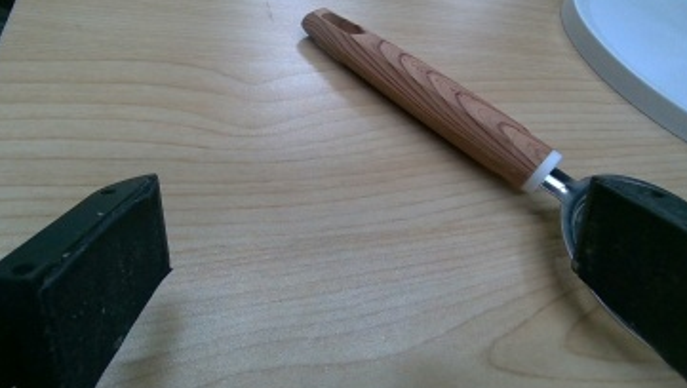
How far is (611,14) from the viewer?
265 mm

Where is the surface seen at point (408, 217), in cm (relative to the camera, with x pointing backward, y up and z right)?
(-14.2, -0.8, 2.2)

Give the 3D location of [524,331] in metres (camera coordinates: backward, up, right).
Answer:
(-0.126, -0.041, 0.054)

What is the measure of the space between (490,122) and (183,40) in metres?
0.129

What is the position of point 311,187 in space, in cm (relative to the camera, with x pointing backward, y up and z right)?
(-14.0, 0.2, -1.1)

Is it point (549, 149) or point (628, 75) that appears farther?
point (628, 75)

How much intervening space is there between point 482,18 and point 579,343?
19.0cm

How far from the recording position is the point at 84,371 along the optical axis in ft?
0.202

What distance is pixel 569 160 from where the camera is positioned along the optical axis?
0.593 feet

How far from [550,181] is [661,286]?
7.8 centimetres

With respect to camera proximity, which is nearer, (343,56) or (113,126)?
(113,126)

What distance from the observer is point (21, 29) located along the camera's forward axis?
15.2cm

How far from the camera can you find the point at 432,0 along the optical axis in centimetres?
24.2

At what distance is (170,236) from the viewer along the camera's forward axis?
0.387 ft

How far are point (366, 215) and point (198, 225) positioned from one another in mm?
53

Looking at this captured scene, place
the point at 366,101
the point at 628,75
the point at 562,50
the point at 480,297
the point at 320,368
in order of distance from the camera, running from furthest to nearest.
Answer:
the point at 562,50 > the point at 628,75 > the point at 366,101 > the point at 480,297 > the point at 320,368

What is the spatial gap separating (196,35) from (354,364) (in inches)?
5.80

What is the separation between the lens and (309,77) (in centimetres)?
17.4

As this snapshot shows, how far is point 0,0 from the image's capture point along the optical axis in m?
1.077

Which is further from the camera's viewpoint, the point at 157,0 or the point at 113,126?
the point at 157,0

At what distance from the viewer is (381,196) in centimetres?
14.4

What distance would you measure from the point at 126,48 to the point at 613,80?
9.56 inches

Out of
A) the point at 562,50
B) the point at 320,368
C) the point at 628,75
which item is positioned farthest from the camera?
the point at 562,50
